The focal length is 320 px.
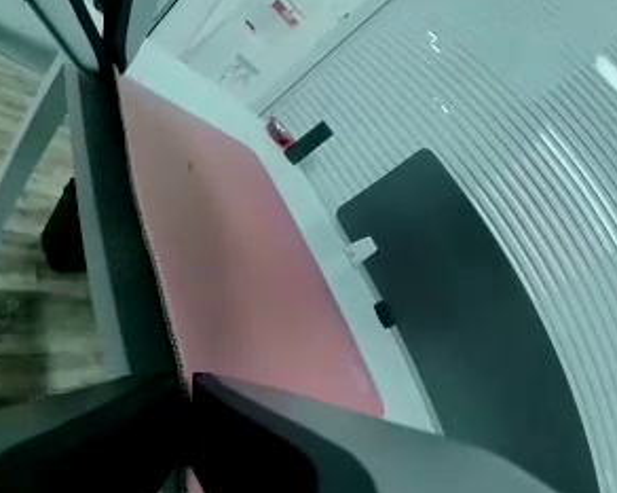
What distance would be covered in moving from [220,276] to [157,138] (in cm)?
14.7

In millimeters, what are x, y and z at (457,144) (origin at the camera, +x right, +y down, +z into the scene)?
(308, -195, 649)

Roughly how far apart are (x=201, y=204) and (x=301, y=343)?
15.3cm

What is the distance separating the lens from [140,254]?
175mm

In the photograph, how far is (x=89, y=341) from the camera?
2.545ft

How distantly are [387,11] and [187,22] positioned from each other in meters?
1.376

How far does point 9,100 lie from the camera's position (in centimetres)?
83.3

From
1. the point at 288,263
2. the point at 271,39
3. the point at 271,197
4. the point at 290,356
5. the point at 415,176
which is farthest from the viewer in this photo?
the point at 271,39

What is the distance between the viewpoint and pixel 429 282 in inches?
24.19

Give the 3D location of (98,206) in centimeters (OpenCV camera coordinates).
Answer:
(-12.4, -2.4, 16.2)

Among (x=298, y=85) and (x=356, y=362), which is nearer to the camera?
(x=356, y=362)

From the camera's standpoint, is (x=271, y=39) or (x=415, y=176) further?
(x=271, y=39)

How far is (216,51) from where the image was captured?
1664mm

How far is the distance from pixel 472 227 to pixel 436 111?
10.09 inches

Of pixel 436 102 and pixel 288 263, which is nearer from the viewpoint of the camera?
pixel 288 263

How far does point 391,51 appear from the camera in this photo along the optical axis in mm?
715

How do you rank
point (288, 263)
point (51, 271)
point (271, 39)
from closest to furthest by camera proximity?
point (288, 263) → point (51, 271) → point (271, 39)

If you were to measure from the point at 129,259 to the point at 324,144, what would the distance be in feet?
2.196

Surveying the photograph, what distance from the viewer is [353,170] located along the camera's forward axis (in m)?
0.734

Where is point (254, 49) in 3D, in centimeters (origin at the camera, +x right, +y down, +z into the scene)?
(-24.7, -113.5, 165.9)

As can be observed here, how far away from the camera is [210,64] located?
167.7cm

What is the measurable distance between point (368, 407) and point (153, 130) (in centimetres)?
36.7

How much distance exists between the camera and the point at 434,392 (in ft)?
1.922
